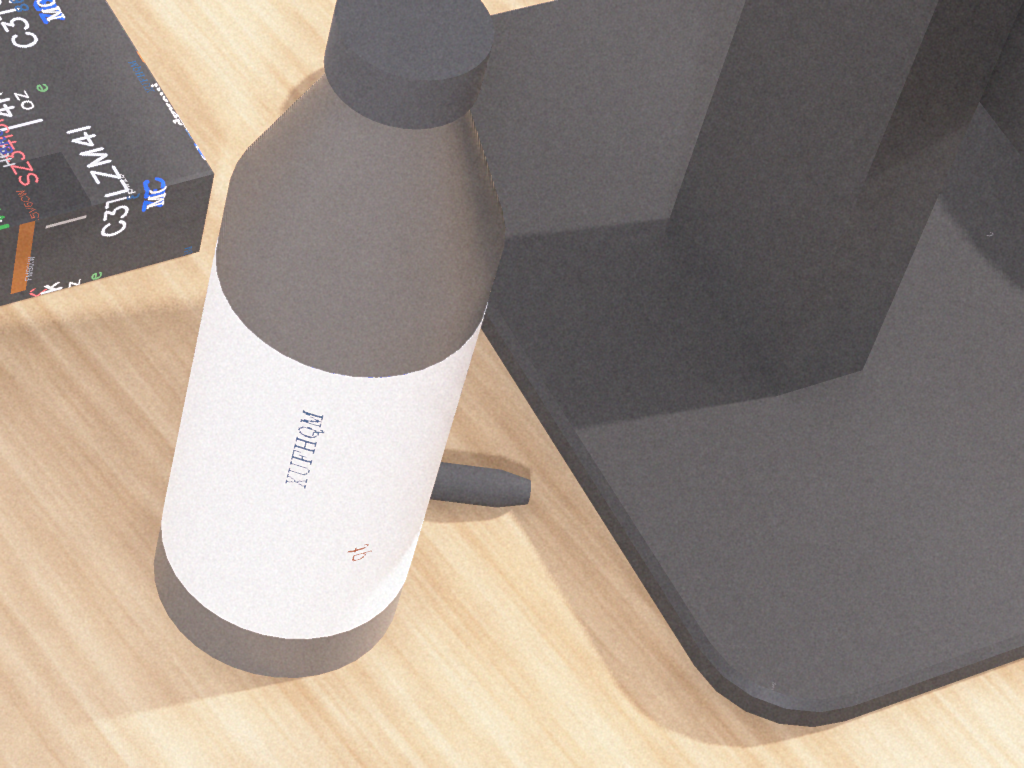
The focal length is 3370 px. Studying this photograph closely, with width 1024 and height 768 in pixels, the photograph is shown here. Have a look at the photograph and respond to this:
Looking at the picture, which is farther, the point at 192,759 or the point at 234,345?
the point at 192,759

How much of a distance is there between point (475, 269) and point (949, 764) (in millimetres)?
183

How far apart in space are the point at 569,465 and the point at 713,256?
0.067 metres

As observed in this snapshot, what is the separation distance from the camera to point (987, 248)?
85.0cm

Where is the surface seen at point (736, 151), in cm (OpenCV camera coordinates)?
(5.3, -5.5, 79.1)

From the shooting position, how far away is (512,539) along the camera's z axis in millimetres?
772

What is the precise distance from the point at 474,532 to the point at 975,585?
0.383ft

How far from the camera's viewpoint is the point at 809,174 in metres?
0.766

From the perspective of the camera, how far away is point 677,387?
31.45 inches

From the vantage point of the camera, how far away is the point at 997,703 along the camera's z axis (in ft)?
2.527

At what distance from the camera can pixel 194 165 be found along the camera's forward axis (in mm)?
787

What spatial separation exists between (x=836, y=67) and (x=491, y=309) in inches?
4.33

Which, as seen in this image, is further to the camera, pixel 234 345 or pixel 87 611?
pixel 87 611

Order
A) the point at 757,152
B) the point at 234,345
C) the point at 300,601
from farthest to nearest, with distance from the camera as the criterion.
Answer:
the point at 757,152 → the point at 300,601 → the point at 234,345

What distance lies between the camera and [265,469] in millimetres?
683

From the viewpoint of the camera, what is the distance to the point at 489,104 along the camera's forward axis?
0.847 m

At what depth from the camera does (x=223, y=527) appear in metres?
0.703

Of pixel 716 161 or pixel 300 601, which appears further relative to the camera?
pixel 716 161

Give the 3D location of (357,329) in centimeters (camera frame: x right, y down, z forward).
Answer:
(-3.0, -1.0, 64.7)

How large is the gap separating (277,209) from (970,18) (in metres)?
0.166

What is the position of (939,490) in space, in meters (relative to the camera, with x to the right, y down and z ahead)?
(0.101, 0.025, 0.795)

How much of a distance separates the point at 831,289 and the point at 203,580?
0.538 ft

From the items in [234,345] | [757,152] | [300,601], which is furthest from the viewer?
[757,152]
